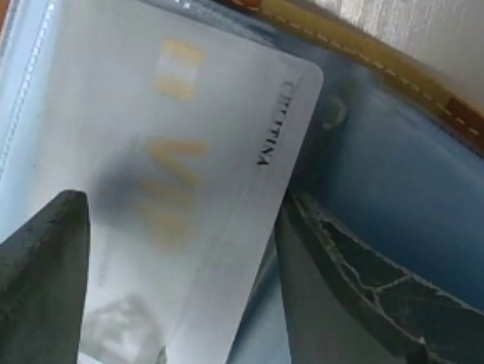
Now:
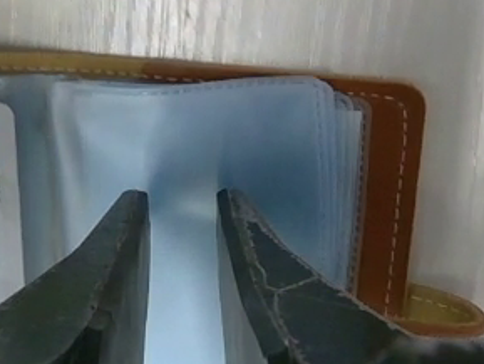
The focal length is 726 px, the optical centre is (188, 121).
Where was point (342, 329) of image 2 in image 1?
on the gripper
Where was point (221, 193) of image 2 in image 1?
moved
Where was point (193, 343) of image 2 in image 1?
out of view
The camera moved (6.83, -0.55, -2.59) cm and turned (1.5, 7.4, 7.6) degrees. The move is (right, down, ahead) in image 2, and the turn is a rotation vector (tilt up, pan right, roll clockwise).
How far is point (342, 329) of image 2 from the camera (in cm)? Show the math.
Match in image 1: it moves with the camera, so can't triangulate
Depth by eye ~ 7.7 cm
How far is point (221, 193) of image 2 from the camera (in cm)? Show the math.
Match in image 1: it moved, so can't triangulate
Depth by eye ~ 14.5 cm
